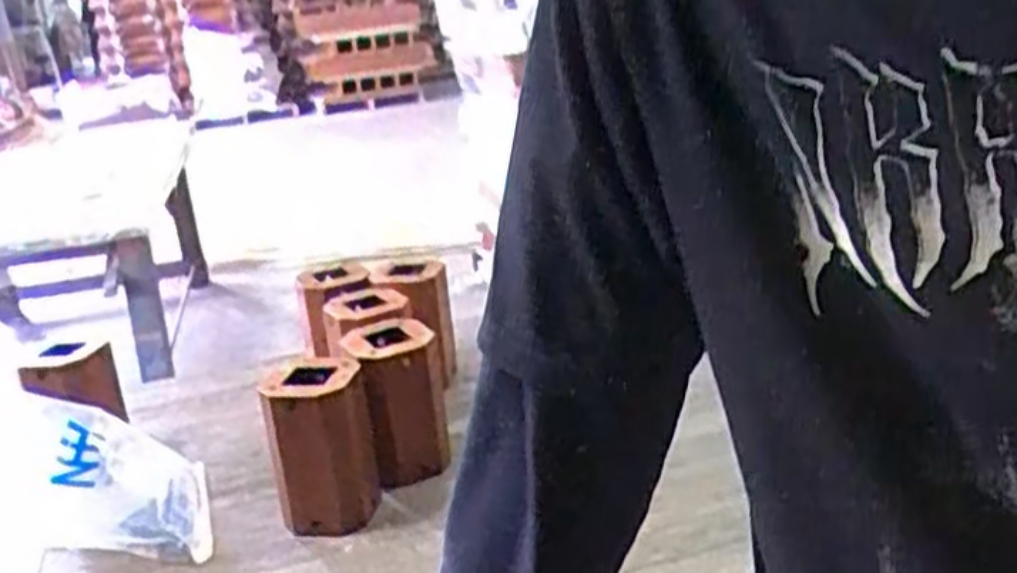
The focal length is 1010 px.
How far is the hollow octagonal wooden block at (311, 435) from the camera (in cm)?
110.6
